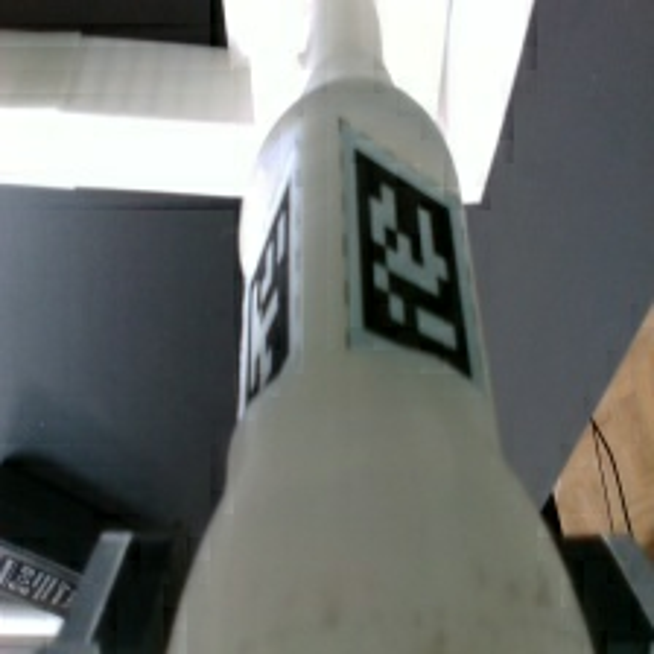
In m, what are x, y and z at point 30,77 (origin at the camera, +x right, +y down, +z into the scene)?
(-0.115, -0.053, 0.176)

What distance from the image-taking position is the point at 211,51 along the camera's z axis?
0.641 ft

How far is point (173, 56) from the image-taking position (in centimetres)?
19.1

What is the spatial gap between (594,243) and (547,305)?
0.033 metres

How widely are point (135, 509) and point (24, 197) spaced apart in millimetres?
177

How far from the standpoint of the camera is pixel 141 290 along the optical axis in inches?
10.10

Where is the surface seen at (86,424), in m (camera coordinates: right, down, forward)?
(-0.161, 0.038, 0.305)

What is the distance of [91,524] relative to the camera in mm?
348

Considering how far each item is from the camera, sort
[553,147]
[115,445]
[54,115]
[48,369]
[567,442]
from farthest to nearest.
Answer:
1. [567,442]
2. [115,445]
3. [48,369]
4. [553,147]
5. [54,115]

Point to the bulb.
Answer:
(351, 381)

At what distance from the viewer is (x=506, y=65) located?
0.583 ft

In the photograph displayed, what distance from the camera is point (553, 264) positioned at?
27.3 cm

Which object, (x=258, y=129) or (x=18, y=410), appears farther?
(x=18, y=410)

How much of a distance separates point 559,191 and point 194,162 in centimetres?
18.8

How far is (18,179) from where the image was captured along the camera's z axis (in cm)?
18.1

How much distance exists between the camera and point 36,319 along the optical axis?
25.9 centimetres

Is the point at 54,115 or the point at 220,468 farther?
the point at 220,468

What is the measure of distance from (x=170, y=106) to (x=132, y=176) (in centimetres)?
2.3
